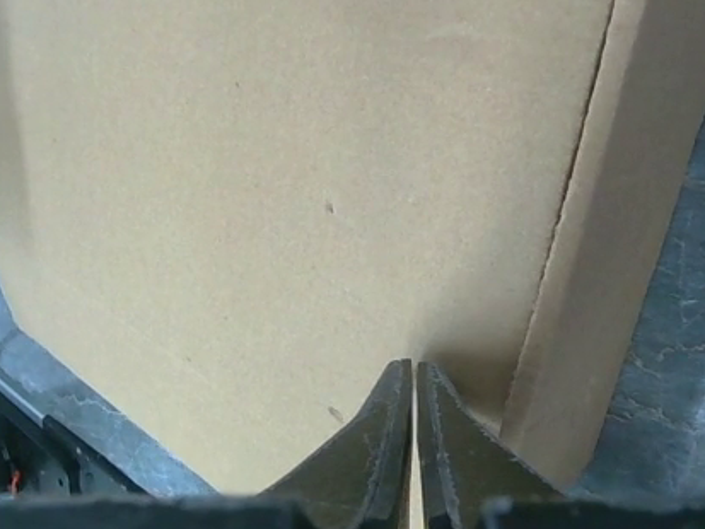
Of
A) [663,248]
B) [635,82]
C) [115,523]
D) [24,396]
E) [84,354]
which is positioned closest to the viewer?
[115,523]

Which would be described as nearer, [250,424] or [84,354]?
[250,424]

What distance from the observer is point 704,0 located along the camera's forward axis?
12.5cm

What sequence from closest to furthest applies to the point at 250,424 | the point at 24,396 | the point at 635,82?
1. the point at 635,82
2. the point at 250,424
3. the point at 24,396

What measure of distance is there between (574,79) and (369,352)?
0.259 feet

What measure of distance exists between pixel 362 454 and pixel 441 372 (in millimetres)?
45

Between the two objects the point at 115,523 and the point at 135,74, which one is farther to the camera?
the point at 135,74

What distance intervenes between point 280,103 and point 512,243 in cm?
7.1

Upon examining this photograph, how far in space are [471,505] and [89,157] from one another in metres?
0.205

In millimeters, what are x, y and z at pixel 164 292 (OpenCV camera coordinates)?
(-60, 9, 222)

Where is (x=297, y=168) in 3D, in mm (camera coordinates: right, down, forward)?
(-13, -23, 166)

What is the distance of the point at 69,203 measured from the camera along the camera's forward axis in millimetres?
258

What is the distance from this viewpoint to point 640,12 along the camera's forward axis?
0.347 feet

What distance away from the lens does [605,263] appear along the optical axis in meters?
0.136

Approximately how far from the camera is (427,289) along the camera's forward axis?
14.5cm

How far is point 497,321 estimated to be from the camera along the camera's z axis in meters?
0.133

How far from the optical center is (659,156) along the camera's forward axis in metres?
0.137

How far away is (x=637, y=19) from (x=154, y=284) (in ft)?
0.556

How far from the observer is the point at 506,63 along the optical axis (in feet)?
0.401

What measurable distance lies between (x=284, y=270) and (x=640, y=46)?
0.335 feet

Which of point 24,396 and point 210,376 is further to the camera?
point 24,396

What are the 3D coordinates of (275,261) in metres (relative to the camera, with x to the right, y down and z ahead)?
(-0.020, -0.001, 0.179)

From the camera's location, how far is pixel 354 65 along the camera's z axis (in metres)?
0.148
